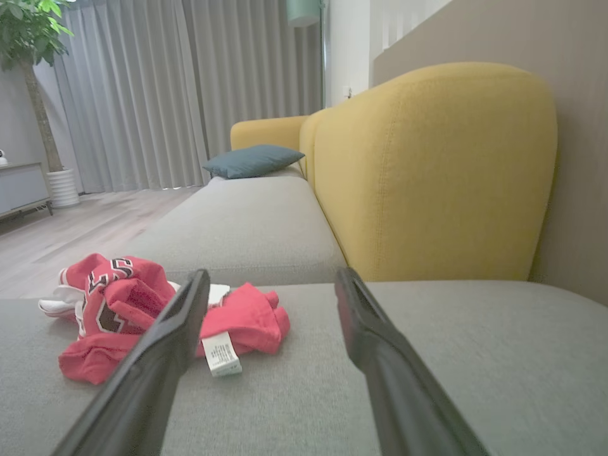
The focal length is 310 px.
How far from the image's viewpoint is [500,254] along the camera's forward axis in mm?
579

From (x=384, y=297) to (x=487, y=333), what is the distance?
12.0 centimetres

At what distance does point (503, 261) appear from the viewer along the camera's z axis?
0.584 meters

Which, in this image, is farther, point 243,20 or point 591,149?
point 243,20

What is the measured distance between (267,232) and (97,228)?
6.539 feet

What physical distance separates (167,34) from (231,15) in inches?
27.76

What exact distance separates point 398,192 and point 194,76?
11.680 ft

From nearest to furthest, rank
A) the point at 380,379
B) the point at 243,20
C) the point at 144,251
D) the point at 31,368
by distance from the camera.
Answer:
1. the point at 380,379
2. the point at 31,368
3. the point at 144,251
4. the point at 243,20

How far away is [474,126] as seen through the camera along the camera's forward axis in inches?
20.26

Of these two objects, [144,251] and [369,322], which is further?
[144,251]

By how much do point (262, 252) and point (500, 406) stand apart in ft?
1.587

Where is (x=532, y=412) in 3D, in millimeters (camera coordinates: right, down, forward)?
(175, 141, 242)

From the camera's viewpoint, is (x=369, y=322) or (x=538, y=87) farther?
(x=538, y=87)

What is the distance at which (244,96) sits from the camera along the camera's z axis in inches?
139.28

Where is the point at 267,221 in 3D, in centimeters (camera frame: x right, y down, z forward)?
(-9.6, -1.5, 81.5)

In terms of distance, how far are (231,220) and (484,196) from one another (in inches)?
22.27

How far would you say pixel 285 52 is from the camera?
3447 millimetres

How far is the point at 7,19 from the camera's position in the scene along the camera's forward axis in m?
2.375

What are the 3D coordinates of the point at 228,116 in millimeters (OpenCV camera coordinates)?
(-859, -1261, 3583)

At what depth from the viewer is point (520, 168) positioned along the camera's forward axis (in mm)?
535

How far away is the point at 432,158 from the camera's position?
1.716 ft

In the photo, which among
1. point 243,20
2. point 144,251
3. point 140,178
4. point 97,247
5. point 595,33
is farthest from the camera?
point 140,178

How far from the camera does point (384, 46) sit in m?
1.656
